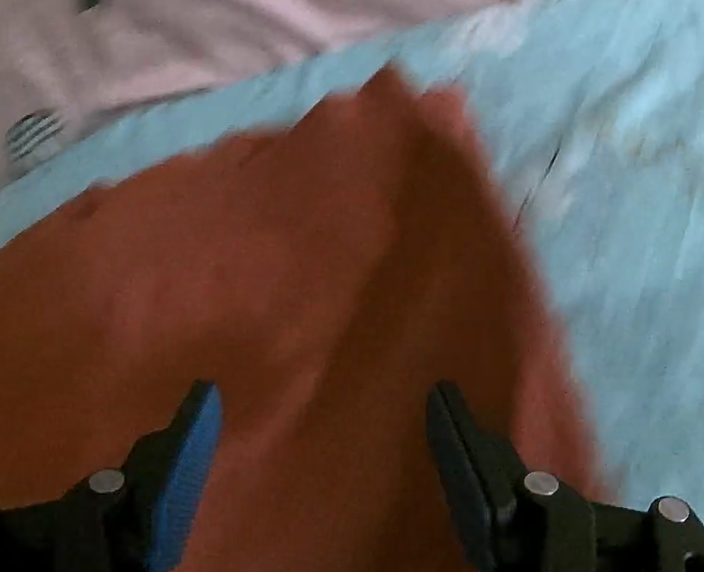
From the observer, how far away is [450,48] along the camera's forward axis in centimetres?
29.9

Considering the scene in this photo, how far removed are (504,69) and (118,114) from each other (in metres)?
0.364

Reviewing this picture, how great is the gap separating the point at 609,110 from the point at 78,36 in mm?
441

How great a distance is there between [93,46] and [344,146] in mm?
306

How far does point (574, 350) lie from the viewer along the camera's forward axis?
0.167 metres

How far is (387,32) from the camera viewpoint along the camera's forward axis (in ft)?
1.090

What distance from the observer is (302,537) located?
0.158m

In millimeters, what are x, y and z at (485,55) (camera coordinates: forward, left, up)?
(283, -92, 152)

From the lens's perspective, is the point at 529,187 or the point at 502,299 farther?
the point at 529,187

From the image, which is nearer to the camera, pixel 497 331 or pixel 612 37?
pixel 497 331

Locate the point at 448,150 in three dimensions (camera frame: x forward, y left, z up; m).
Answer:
(0.208, -0.044, 0.061)

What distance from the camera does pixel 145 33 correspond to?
0.348 m

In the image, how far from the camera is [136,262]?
293mm

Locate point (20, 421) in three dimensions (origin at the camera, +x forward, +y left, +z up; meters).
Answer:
(0.237, 0.206, -0.088)

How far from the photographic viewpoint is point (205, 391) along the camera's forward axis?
11.2cm

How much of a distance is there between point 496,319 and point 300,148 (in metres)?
0.165

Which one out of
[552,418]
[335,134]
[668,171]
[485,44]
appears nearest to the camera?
[552,418]

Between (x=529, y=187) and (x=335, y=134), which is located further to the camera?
(x=335, y=134)

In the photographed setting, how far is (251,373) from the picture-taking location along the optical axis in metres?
0.217

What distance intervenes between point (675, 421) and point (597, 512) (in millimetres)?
87

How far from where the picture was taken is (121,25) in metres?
0.341

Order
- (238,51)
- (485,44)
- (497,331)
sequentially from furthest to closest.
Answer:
(238,51) → (485,44) → (497,331)

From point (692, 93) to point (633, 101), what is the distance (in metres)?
0.041
